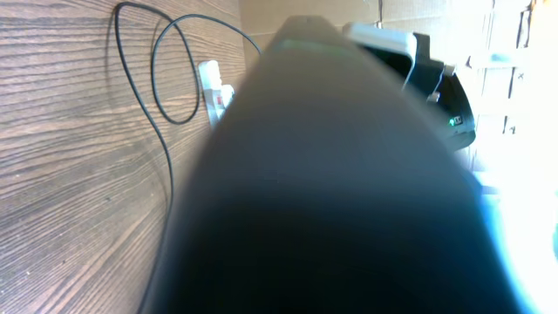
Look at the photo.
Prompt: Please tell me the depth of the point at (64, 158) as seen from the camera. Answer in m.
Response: 0.303 meters

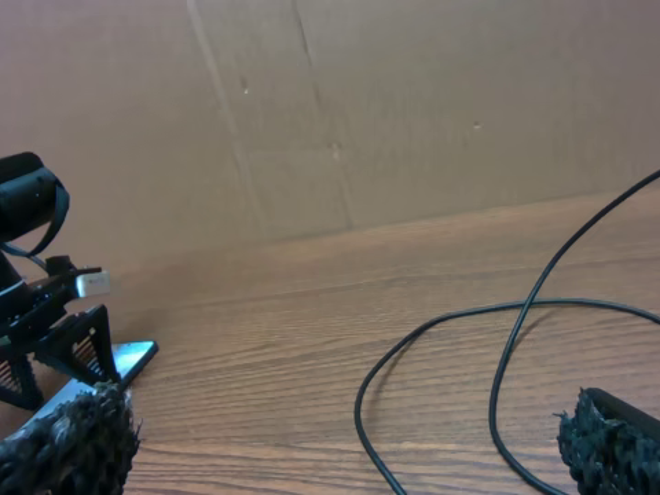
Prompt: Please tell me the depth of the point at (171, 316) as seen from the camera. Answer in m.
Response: 0.568 meters

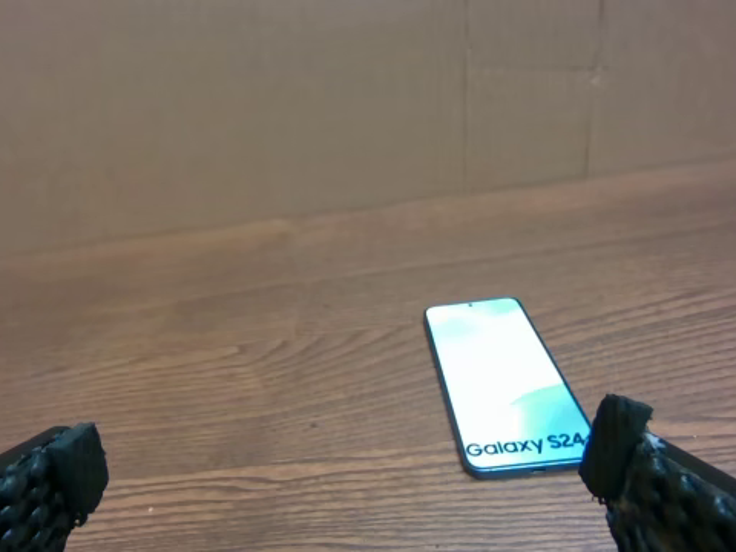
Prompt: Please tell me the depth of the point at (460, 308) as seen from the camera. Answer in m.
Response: 0.398 meters

